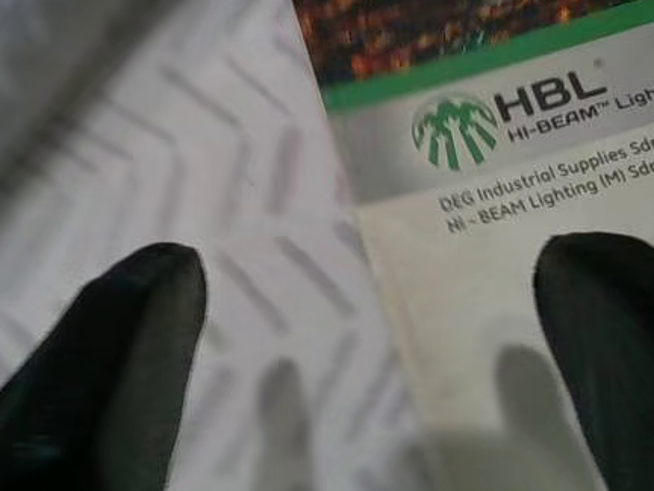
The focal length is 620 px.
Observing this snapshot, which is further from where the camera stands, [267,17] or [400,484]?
[267,17]

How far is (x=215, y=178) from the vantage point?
0.194m

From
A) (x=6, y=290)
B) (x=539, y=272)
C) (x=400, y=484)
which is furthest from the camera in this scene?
(x=6, y=290)

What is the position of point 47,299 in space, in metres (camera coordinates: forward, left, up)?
(0.191, 0.086, -0.016)

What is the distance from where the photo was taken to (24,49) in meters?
0.175

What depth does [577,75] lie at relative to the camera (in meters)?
0.181

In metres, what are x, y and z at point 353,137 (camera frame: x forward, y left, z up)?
(0.188, -0.008, 0.034)

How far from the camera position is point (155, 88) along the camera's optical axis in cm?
20.5

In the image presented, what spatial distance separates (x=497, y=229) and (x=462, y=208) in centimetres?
1.2

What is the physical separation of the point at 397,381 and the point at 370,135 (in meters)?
0.073

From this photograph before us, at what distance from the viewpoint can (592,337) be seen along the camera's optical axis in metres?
0.085

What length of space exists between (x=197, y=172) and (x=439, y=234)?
7.9 cm

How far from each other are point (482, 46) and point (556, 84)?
0.026 m

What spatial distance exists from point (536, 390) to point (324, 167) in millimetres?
87

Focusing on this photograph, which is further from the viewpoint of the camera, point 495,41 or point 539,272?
point 495,41

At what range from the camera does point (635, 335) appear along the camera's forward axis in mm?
73

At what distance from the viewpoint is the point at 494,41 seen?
0.615 ft

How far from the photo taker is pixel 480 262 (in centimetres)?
17.4

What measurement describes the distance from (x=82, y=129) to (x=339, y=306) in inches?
4.17

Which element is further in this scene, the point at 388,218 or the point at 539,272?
the point at 388,218

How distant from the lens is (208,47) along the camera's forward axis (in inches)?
8.11

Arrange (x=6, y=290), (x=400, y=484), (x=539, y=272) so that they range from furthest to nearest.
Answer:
1. (x=6, y=290)
2. (x=400, y=484)
3. (x=539, y=272)

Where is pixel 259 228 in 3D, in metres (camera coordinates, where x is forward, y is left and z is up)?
(0.187, 0.021, 0.005)
